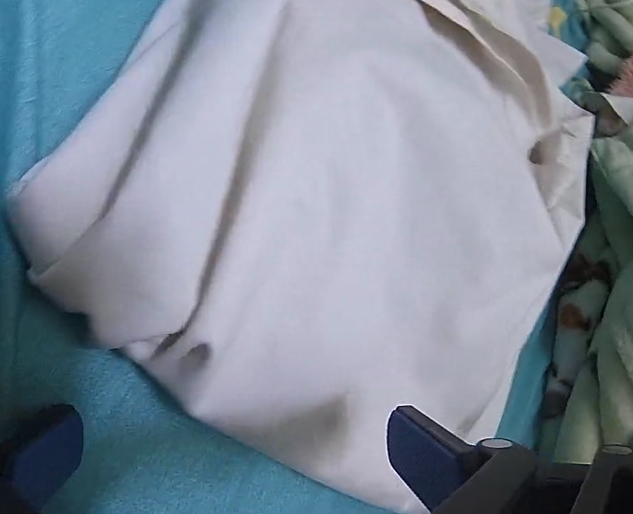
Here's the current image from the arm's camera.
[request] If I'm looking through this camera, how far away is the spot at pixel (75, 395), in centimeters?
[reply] It's roughly 14.8 centimeters from the lens.
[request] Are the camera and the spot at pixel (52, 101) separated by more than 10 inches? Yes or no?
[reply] No
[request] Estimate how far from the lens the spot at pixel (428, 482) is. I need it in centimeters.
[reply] It's about 12.4 centimeters away.
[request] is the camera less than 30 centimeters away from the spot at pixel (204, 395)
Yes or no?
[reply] Yes
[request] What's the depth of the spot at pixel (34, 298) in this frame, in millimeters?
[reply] About 140 millimeters from the camera.
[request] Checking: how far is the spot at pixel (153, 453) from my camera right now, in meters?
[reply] Depth: 0.167 meters.
